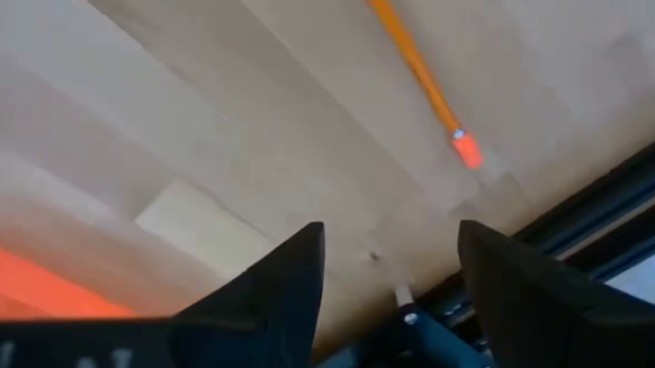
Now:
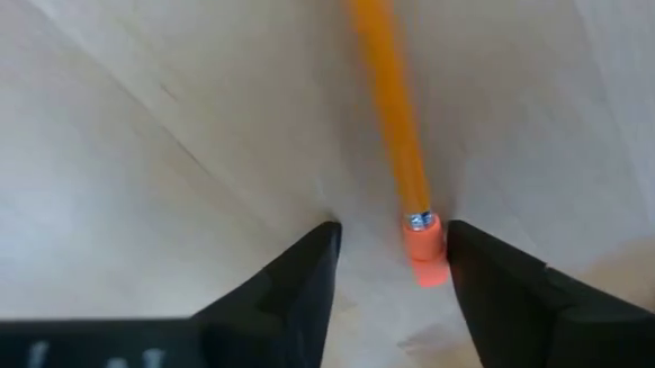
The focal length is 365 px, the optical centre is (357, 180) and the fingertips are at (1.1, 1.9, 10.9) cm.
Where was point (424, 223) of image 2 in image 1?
[462, 134]
